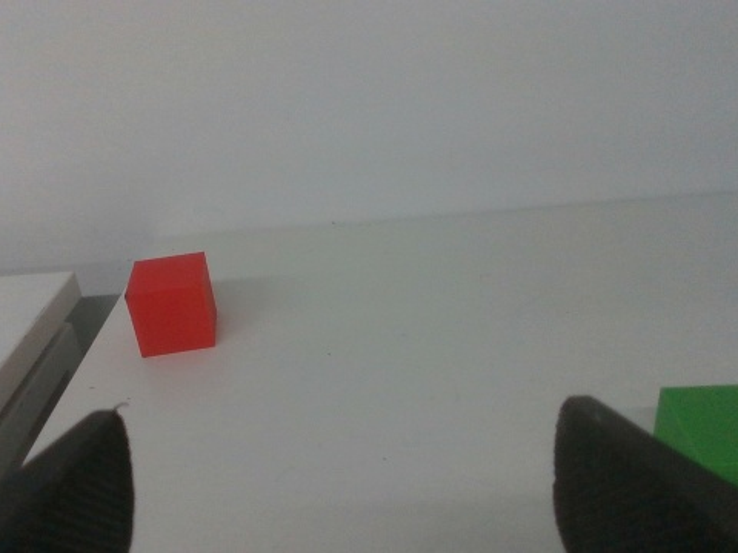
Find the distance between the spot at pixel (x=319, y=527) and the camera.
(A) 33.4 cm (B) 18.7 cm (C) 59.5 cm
(A)

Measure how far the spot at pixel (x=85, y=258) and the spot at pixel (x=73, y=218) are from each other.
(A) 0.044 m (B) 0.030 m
(A)

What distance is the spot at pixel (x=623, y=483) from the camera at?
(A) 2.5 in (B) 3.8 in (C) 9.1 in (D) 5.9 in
(B)

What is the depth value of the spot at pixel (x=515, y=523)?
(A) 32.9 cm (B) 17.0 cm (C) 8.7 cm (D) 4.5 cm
(A)

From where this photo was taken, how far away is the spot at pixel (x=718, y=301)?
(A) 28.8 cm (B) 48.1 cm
(B)

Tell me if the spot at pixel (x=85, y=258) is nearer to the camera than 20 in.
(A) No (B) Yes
(A)

